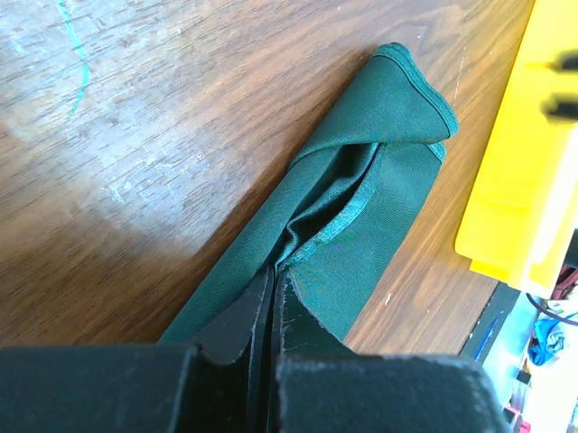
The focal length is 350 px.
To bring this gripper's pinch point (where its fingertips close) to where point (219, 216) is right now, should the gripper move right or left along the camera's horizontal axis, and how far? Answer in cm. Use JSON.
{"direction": "left", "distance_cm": 2.0}

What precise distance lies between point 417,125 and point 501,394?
0.85 metres

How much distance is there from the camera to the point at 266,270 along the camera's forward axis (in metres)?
0.14

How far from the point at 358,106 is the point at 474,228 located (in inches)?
8.41

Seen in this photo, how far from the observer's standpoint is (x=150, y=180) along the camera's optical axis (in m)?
0.11

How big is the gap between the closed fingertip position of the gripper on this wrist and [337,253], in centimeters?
3.3

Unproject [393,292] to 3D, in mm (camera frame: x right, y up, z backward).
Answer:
(71, -53, -255)

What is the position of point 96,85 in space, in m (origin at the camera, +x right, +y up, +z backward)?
(-0.053, 0.036, -0.092)

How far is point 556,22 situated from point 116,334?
1.284 feet

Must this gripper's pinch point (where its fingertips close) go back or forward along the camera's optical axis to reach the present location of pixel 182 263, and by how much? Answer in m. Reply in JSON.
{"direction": "back", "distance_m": 0.024}

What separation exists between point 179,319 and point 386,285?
15.9 cm

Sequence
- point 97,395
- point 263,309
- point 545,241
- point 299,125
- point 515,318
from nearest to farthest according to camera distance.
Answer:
point 97,395 → point 263,309 → point 299,125 → point 545,241 → point 515,318

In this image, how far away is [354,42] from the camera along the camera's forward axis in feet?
0.52

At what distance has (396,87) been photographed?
0.517 feet

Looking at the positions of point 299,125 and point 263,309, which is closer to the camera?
point 263,309

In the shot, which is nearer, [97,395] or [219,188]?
[97,395]

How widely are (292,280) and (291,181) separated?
1.53 inches

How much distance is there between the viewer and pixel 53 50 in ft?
0.28

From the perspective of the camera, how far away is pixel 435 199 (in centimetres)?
26.7

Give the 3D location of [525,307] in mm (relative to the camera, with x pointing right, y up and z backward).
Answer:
(451, -172, -682)

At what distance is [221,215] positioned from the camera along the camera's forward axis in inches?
5.17

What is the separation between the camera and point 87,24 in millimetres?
88

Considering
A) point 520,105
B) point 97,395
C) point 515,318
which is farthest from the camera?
point 515,318

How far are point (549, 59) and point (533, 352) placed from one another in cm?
84.0

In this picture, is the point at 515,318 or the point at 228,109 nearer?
the point at 228,109

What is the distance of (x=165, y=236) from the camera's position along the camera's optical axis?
0.12 m

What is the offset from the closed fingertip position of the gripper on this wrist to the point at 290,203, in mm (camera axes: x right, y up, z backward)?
(6, 31, 10)
